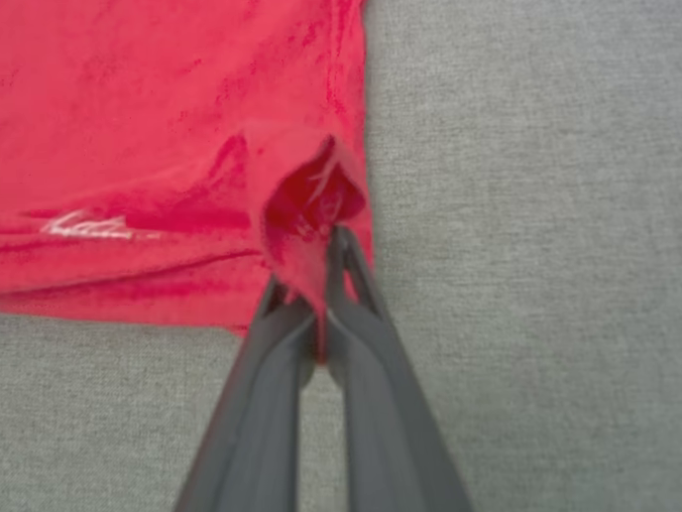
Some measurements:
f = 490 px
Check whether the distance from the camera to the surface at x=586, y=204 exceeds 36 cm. nope
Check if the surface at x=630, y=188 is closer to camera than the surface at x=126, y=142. yep
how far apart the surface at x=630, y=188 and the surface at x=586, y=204 1.7 cm
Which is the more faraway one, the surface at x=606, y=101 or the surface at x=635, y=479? the surface at x=606, y=101
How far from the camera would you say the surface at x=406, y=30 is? 19.9 cm
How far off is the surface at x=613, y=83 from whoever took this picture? 18.2 cm
